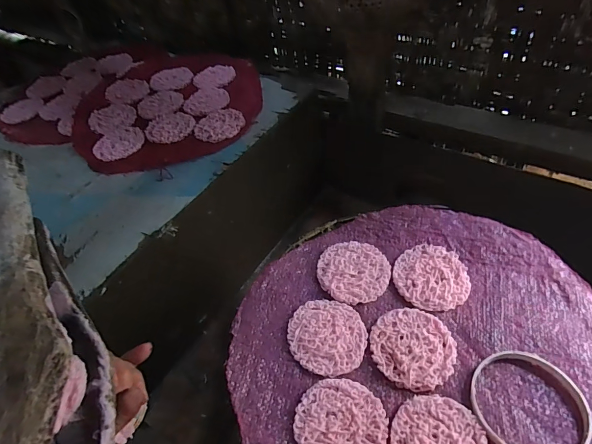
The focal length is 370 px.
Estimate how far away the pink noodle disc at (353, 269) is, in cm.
43.2
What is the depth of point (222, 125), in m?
0.598
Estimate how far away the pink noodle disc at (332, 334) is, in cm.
38.7
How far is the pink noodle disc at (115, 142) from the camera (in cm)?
60.7
